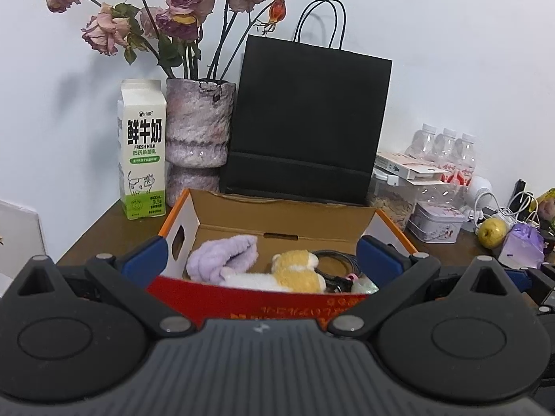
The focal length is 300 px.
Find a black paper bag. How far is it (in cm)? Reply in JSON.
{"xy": [306, 122], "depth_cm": 49.1}
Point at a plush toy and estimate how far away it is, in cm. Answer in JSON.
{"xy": [293, 274], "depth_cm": 30.8}
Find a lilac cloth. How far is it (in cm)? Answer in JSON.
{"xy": [236, 252], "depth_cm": 35.6}
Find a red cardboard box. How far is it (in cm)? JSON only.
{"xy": [284, 225], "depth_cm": 49.0}
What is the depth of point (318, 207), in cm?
48.1
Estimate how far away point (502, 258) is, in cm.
43.6
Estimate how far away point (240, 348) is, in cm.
5.2
